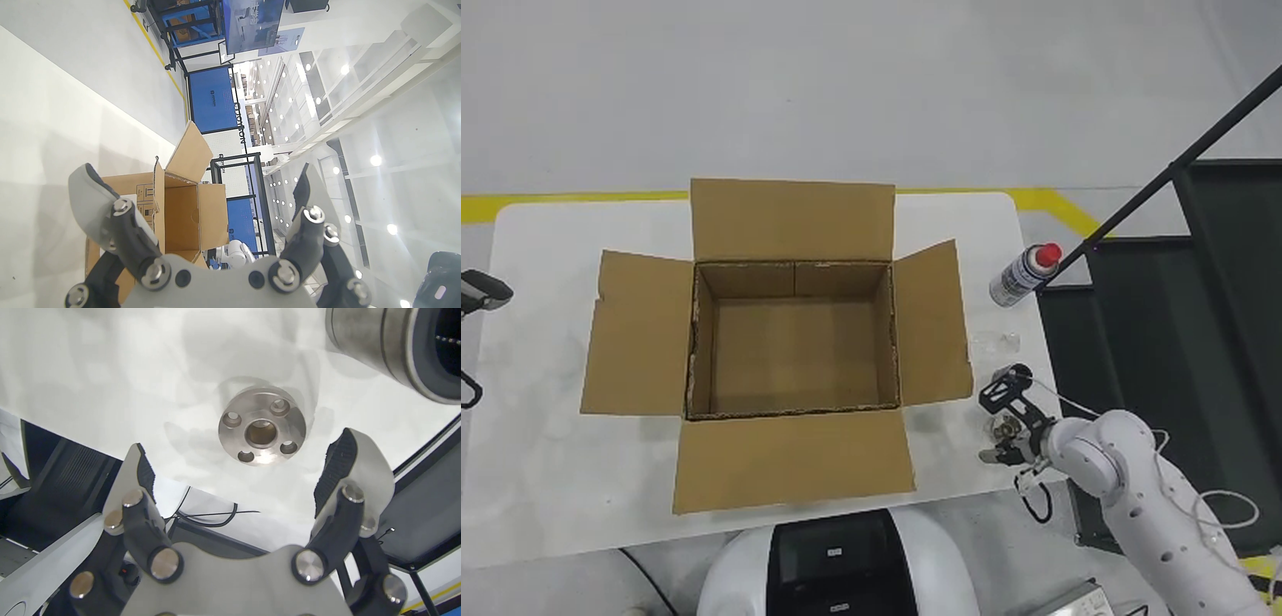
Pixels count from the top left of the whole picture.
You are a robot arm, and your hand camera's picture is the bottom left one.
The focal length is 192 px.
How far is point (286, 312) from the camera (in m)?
0.103
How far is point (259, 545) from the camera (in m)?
1.222
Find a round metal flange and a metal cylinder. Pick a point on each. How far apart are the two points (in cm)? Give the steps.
Round metal flange: at (261, 437), depth ≈ 12.0 cm
Metal cylinder: at (396, 321), depth ≈ 4.8 cm
Offset in the image plane ≈ 4.5 cm
Depth offset = 12.0 − 4.8 = 7.2 cm
Total distance = √(offset in the image plane² + depth offset²) = √(4.5² + 7.2²) = 8.5 cm
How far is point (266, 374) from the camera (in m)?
0.122
